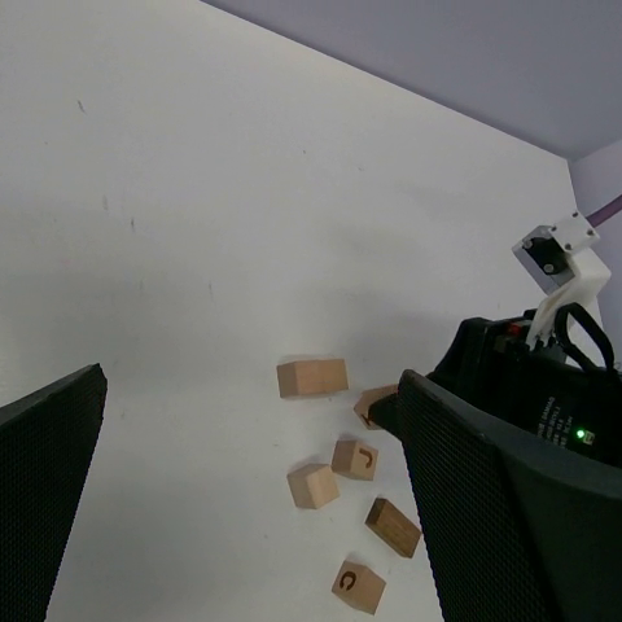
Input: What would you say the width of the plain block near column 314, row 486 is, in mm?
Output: around 40 millimetres
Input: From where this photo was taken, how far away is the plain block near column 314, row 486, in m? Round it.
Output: around 0.44 metres
